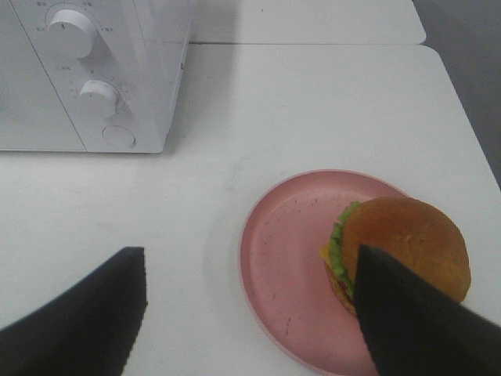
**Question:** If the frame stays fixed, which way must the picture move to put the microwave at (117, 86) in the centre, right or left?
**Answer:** right

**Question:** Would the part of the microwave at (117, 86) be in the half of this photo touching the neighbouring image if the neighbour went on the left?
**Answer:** yes

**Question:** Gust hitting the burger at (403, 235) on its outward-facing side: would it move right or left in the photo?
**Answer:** left

